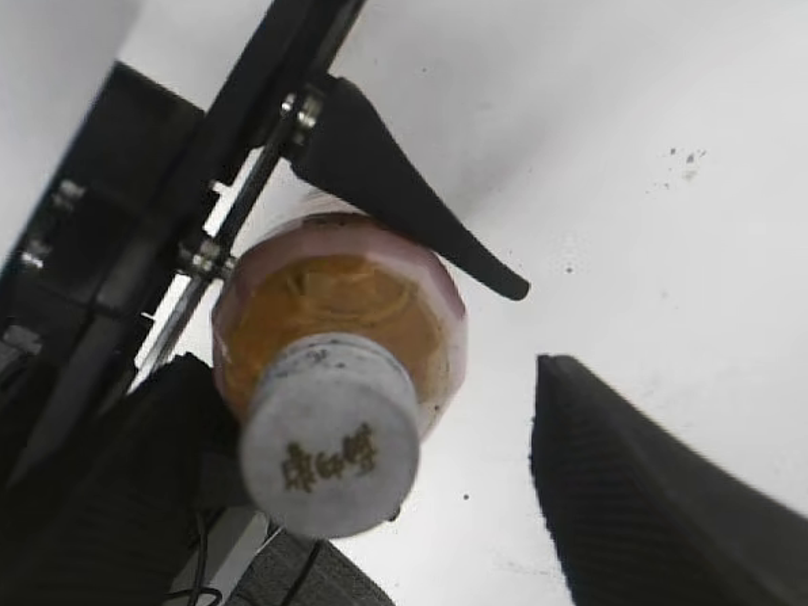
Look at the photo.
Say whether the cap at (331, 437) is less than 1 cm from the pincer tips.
no
